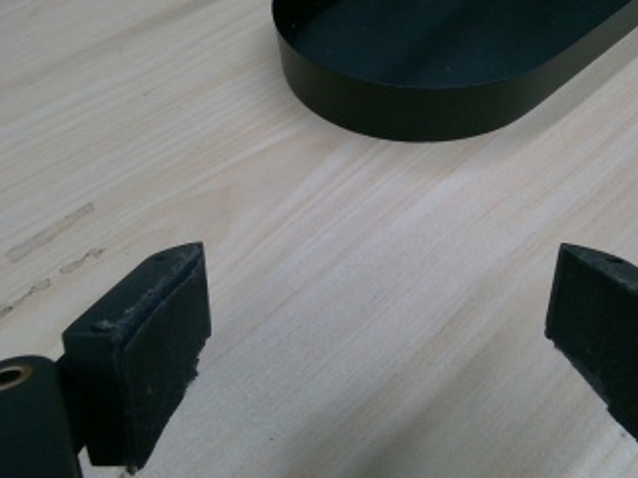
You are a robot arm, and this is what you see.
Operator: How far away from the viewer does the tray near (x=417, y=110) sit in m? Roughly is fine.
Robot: About 0.19 metres.
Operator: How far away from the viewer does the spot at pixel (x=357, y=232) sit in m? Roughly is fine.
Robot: About 0.18 metres.
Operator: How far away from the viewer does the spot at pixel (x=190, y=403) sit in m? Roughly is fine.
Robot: About 0.15 metres.
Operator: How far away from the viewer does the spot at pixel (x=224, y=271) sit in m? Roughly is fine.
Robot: About 0.18 metres.
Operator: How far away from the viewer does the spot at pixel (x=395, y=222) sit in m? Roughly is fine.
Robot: About 0.18 metres.
